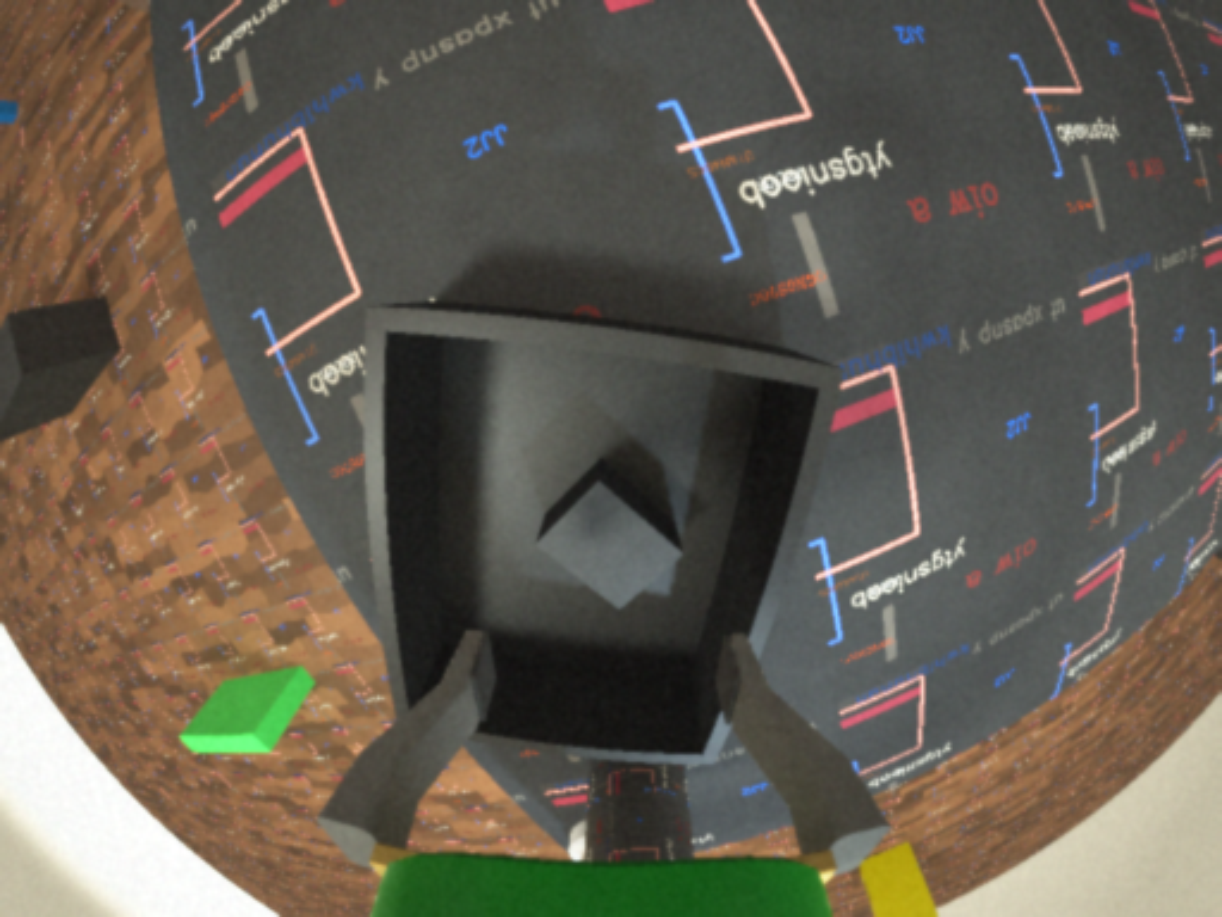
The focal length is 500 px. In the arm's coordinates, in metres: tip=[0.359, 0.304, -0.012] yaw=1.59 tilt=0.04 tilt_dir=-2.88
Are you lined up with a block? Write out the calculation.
Block: at (609, 536)
Going straight down, the gripper lands at: (608, 559)
Offset right in the picture ≈ 0.001 m
Offset up in the picture ≈ 0.011 m
Picture right, in the arm's axes = (cos(yaw), sin(yaw)) = (cos(1.59), sin(1.59)) = (-0.019, 1.000)
Picture up, in the arm's axes = (-sin(yaw), cos(yaw)) = (-1.000, -0.019)
Move = offset right * picture right + offset up * picture up = 0.001 * (-0.019, 1.000) + 0.011 * (-1.000, -0.019) = (-0.011, 0.001) m
New position = tip + move = (0.359, 0.304) + (-0.011, 0.001) = (0.348, 0.305) m
Distance to move = sqrt((-0.011)^2 + 0.001^2) = 0.011 m
Lined up (within 0.02 m)? 0.011 < 0.02, so yes
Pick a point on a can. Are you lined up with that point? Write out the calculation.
Can: at (638, 813)
Going straight down, the gripper lands at: (608, 559)
Offset right in the picture ≈ 0.019 m
Offset up in the picture ≈ -0.157 m
Picture right, in the arm's axes = (cos(yaw), sin(yaw)) = (cos(1.59), sin(1.59)) = (-0.019, 1.000)
Picture up, in the arm's axes = (-sin(yaw), cos(yaw)) = (-1.000, -0.019)
Move = offset right * picture right + offset up * picture up = 0.019 * (-0.019, 1.000) + (-0.157) * (-1.000, -0.019) = (0.157, 0.022) m
New position = tip + move = (0.359, 0.304) + (0.157, 0.022) = (0.516, 0.326) m
Distance to move = sqrt(0.157^2 + 0.022^2) = 0.159 m
Lined up (within 0.02 m)? 0.159 >= 0.02, so no
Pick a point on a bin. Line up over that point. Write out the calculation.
Bin: at (519, 452)
Going straight down, the gripper lands at: (608, 559)
Offset right in the picture ≈ -0.042 m
Offset up in the picture ≈ 0.038 m
Picture right, in the arm's axes = (cos(yaw), sin(yaw)) = (cos(1.59), sin(1.59)) = (-0.019, 1.000)
Picture up, in the arm's axes = (-sin(yaw), cos(yaw)) = (-1.000, -0.019)
Move = offset right * picture right + offset up * picture up = -0.042 * (-0.019, 1.000) + 0.038 * (-1.000, -0.019) = (-0.037, -0.043) m
New position = tip + move = (0.359, 0.304) + (-0.037, -0.043) = (0.322, 0.261) m
Distance to move = sqrt((-0.037)^2 + (-0.043)^2) = 0.057 m
Lined up before the move (within 0.02 m)? 0.057 >= 0.02, so no
